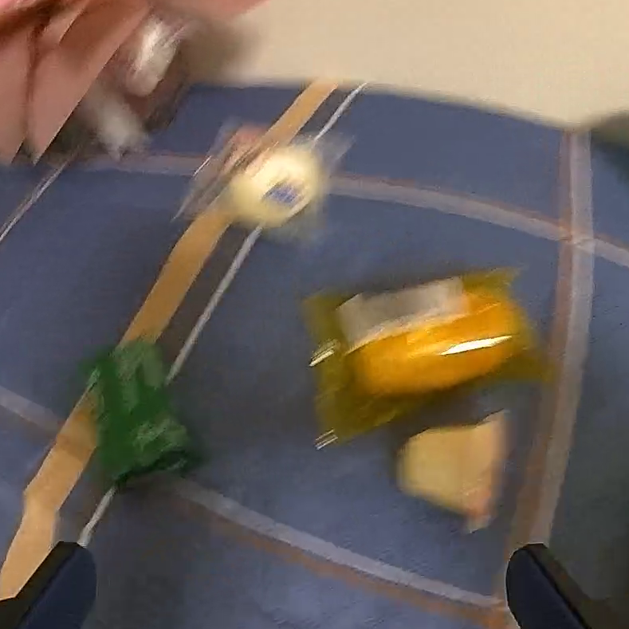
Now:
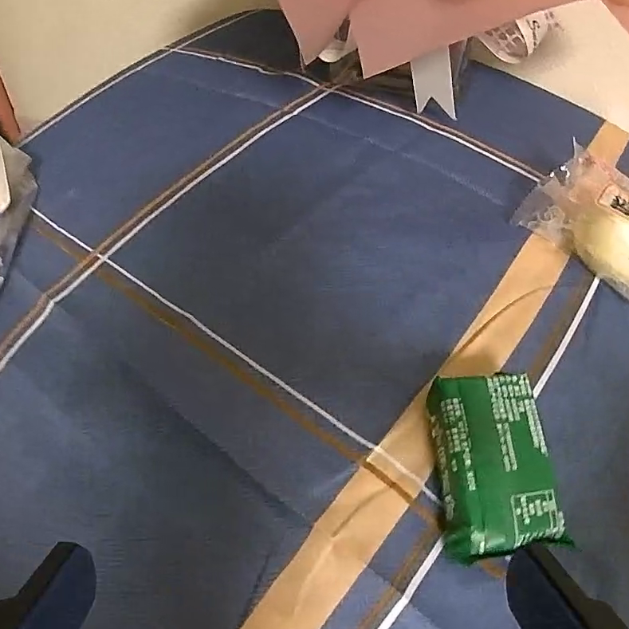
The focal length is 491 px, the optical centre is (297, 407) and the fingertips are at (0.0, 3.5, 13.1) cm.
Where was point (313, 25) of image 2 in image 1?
out of view
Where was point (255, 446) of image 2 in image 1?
out of view
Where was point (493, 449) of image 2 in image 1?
[119, 400]
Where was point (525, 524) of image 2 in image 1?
[145, 447]
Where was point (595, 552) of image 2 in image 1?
[249, 459]
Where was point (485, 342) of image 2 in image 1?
[145, 322]
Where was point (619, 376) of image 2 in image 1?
[276, 302]
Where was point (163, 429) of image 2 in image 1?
out of view
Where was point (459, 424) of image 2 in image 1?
[94, 389]
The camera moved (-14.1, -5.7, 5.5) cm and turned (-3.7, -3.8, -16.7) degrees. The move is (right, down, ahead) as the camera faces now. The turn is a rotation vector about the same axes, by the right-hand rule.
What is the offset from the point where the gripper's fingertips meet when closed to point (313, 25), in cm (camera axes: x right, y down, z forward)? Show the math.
Match in image 1: out of view, so can't triangulate
Estimated depth ≈ 21.0 cm
Right of the camera ≈ 0.9 cm
Down from the camera ≈ -21.0 cm
From the fingertips = (right, down, depth) - fingertips = (0.9, -21.0, 21.0) - (0.0, 3.5, 13.1) = (0.9, -24.5, 7.9) cm
Would closing now pinch that exact spot? no
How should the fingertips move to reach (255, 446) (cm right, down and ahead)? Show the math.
Match in image 1: out of view, so can't triangulate
Estimated depth ≈ 20.8 cm
Right of the camera = (x - centre x) · depth / focal length = (255 - 297) · 20.8 / 491 = -1.8 cm
Down from the camera = (y - centre y) · depth / focal length = (446 - 407) · 20.8 / 491 = 1.7 cm
From the fingertips = (right, down, depth) - fingertips = (-1.8, 1.7, 20.8) - (0.0, 3.5, 13.1) = (-1.8, -1.8, 7.7) cm
Would closing now pinch that exact spot? no
